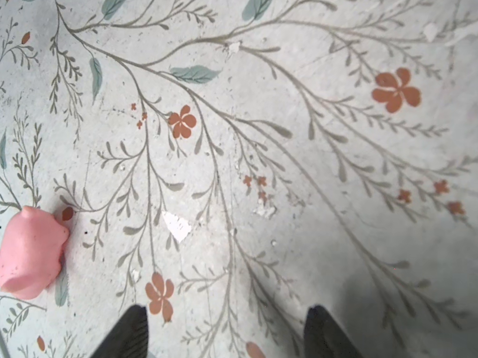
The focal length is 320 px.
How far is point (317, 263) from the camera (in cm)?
10.9
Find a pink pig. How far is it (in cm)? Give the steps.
Pixel: (25, 265)
Opposite edges: (4, 232), (55, 277)
Span in pixels = √((55 − 4)² + (277 − 232)²) = 68 px
Actual span ≈ 3.5 cm
Depth = focal length × actual span / span in pixels = 320 × 3.5 / 68 = 16.5 cm
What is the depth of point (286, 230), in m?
0.12
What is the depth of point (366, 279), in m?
0.10
